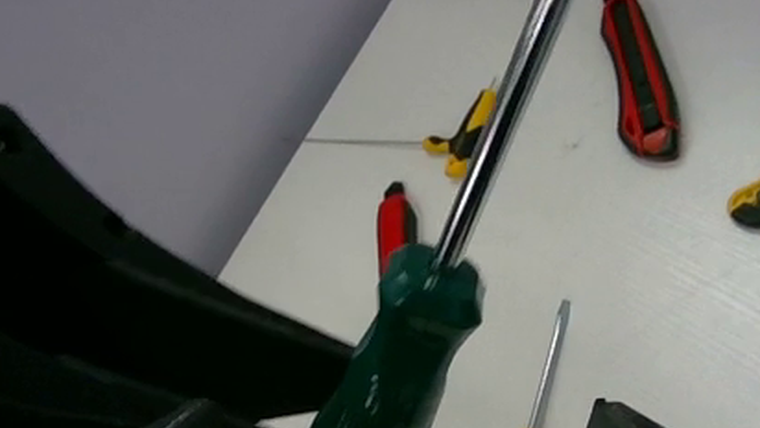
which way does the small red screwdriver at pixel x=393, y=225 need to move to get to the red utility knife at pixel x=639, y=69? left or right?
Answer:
right
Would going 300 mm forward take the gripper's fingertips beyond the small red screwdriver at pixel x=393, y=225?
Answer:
no
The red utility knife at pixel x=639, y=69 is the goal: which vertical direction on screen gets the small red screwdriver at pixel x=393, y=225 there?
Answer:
up
